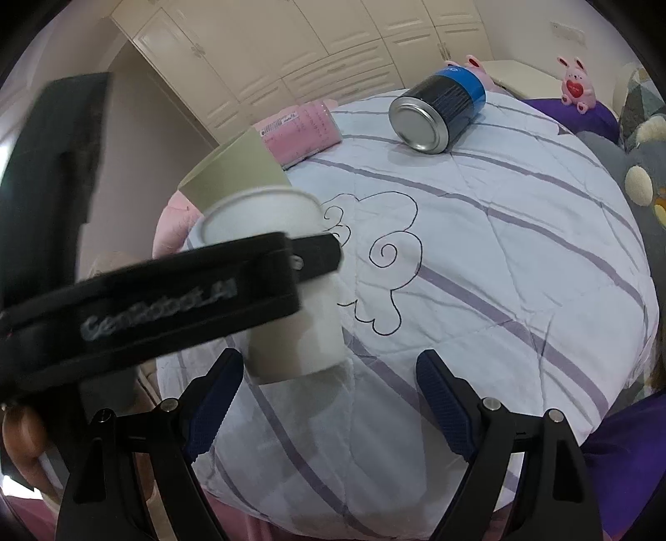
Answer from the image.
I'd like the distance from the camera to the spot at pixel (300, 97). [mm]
Approximately 1537 mm.

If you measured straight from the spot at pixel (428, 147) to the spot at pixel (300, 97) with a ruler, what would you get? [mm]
Approximately 1875 mm.

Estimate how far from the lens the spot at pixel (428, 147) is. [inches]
Approximately 7.8 in.

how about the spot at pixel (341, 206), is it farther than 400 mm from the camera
No.

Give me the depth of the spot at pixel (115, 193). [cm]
Approximately 173.4 cm.

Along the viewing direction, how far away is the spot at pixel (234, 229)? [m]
Approximately 0.102 m.

